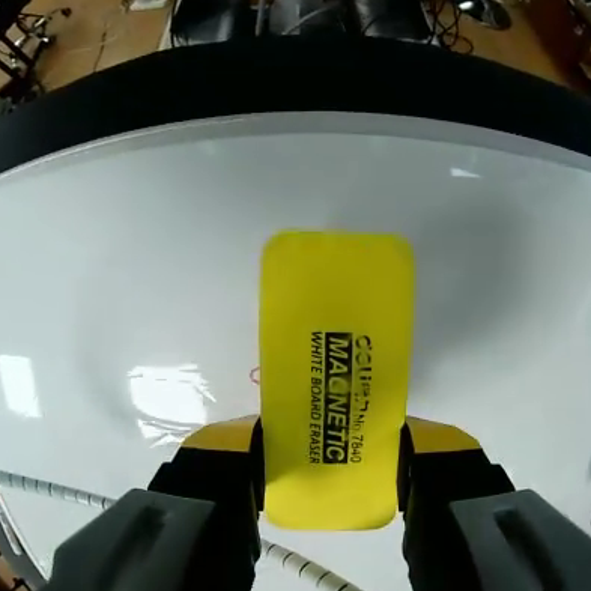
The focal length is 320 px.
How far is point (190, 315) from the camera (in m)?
0.170
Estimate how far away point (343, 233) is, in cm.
9.1
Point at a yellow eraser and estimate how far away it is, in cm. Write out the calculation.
Position in the image: (334, 287)
Opposite edges: (260, 380), (406, 380)
Apparent span = 406 - 260 = 146 px
Physical span ≈ 4.3 cm
Distance from the camera = focal length × physical span / apparent span = 320 × 4.3 / 146 = 9.4 cm
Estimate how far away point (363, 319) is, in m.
0.090
